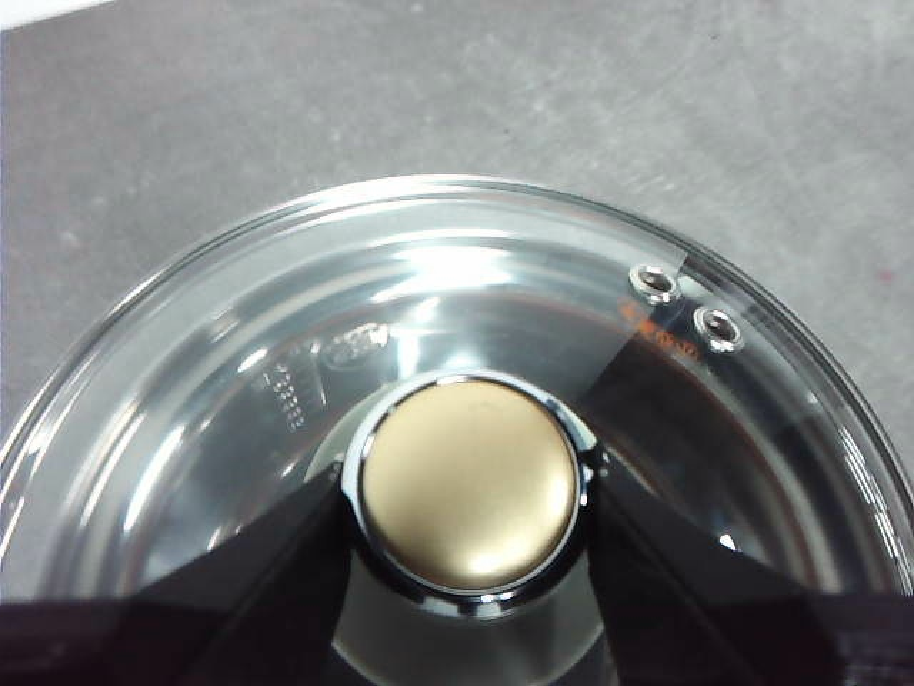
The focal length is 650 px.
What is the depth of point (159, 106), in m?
0.466
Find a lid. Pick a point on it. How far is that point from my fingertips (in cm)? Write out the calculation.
Where the fingertips would meet: pixel (467, 474), depth ≈ 13.3 cm
Lid: pixel (312, 327), depth ≈ 18.4 cm
Forward = object depth - fingertip depth = 18.4 - 13.3 = 5.1 cm
Right of the fingertips ≈ -4.4 cm
Down from the fingertips ≈ -3.1 cm
Total distance = √(forward² + right² + down²) = √(5.1² + (-4.4)² + (-3.1)²) = 7.4 cm
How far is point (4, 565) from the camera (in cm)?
14.2
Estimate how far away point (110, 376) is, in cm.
16.4
